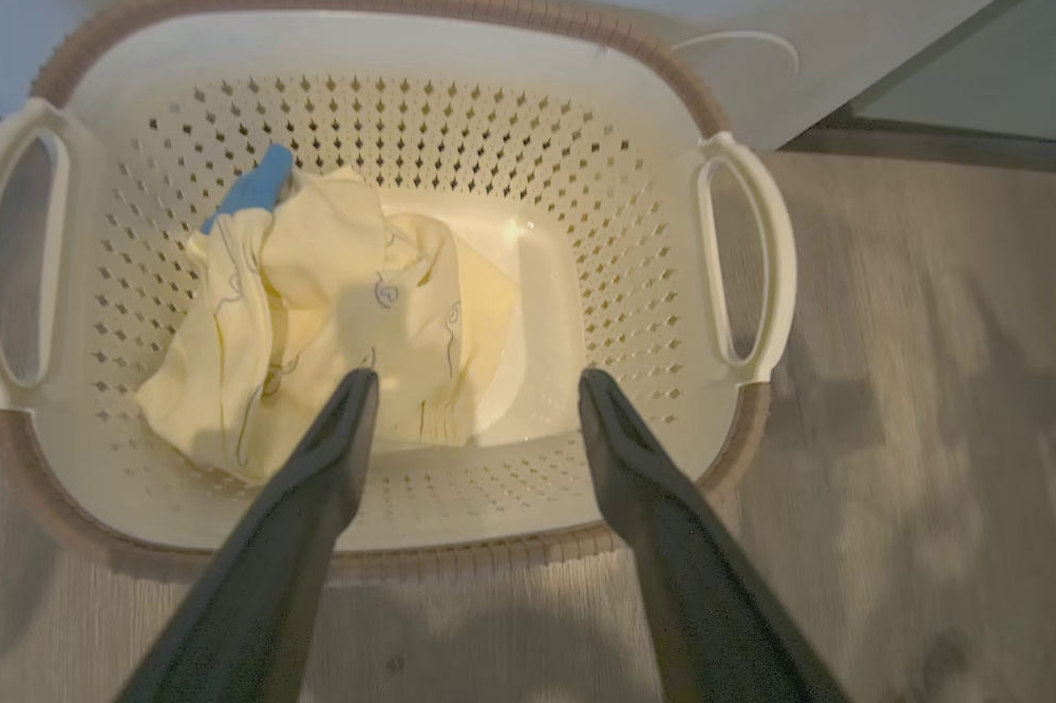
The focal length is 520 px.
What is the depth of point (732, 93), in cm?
31.0
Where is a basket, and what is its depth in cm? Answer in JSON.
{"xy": [495, 97], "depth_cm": 27.7}
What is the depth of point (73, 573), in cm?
29.2
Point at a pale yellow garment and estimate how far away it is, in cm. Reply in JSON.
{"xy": [387, 298], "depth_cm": 27.1}
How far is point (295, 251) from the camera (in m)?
0.263
